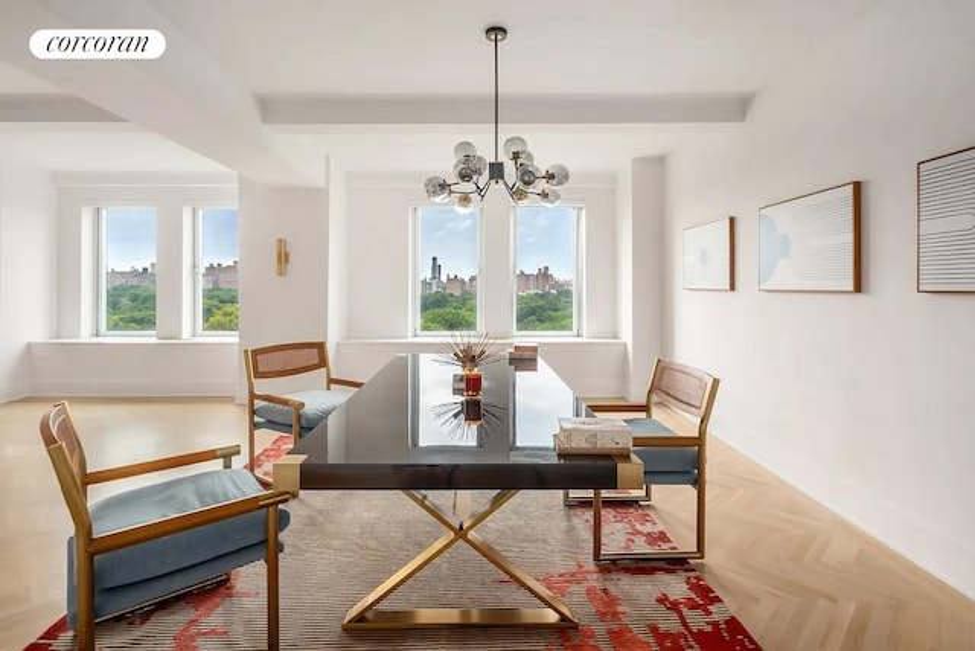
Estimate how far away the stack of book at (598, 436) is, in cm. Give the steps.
Edge pixels: (553, 436), (632, 435)
Physical size: about 21.3 cm
Apparent size = sqrt((632 - 553)^2 + (436 - 435)^2) = 79 px
Focal length: about 570 px
Depth = focal length * physical size / apparent size = 570 * 21.3 / 79 = 153.7 cm
